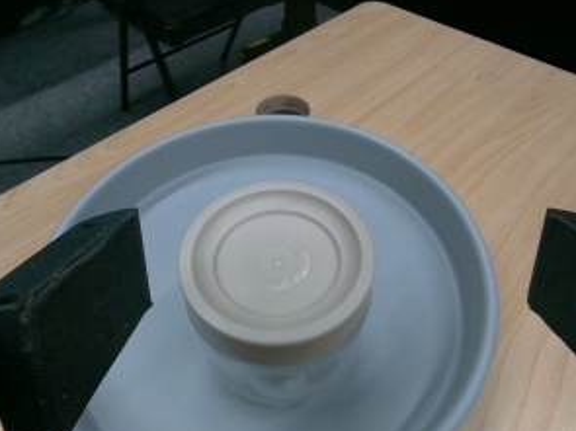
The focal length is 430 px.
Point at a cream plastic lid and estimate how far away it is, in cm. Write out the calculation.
Pixel: (278, 248)
Edge pixels: (180, 273), (371, 273)
Span in pixels = 371 - 180 = 191 px
Physical span ≈ 7.3 cm
Distance from the camera = focal length × physical span / span in pixels = 430 × 7.3 / 191 = 16.4 cm
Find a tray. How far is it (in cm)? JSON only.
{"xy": [163, 412], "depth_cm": 21.5}
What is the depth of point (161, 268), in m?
0.269
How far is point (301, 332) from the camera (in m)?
0.148
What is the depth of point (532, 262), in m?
0.287
